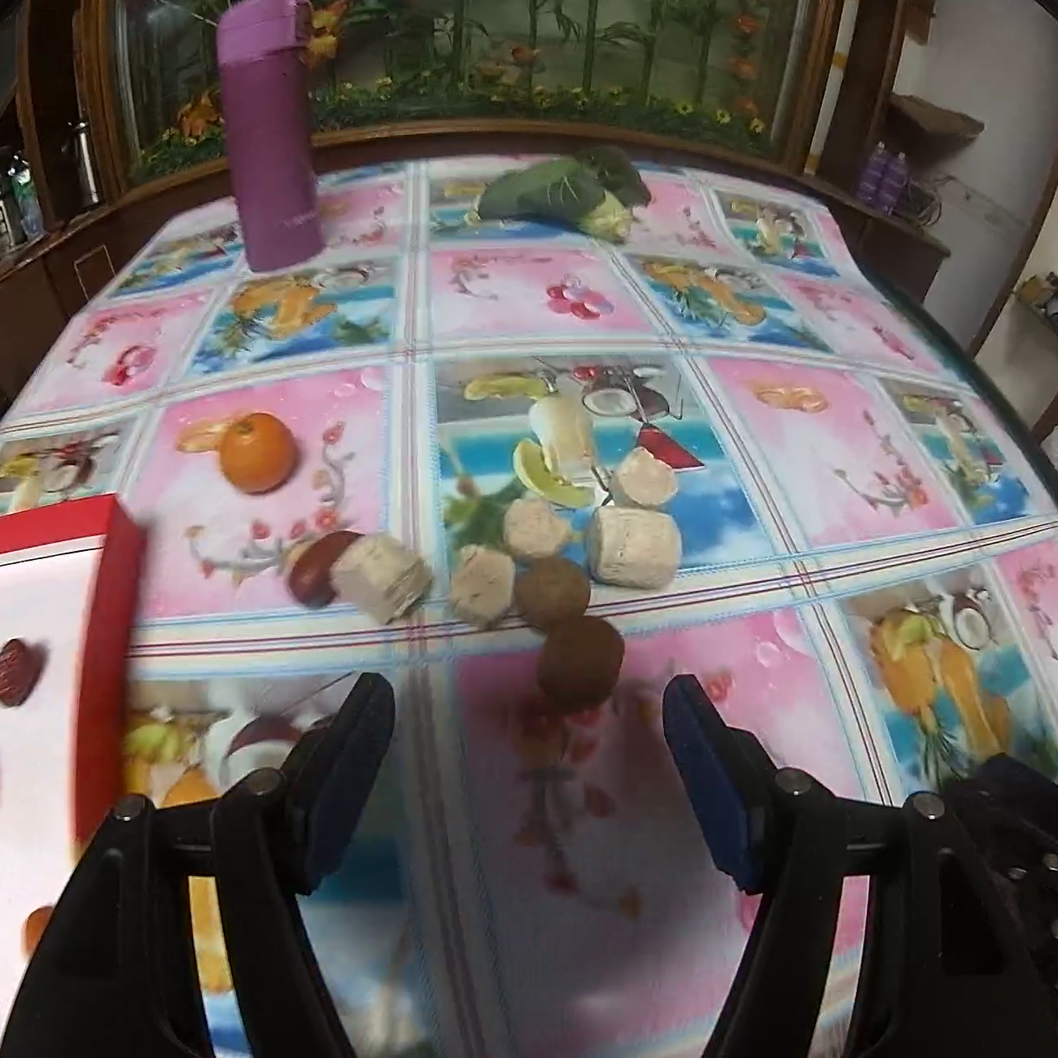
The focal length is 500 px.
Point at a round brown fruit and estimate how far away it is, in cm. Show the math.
Pixel: (581, 659)
Edges: (540, 653), (618, 675)
Size in the image = √((618 - 540)² + (675 - 653)²) = 81 px
Real size ≈ 2.2 cm
Distance = focal length × real size / size in the image = 500 × 2.2 / 81 = 13.6 cm
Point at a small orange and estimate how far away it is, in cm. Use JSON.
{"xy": [255, 449], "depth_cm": 16.5}
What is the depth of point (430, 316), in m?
0.26
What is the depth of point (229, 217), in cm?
35.7
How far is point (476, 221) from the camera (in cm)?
35.7
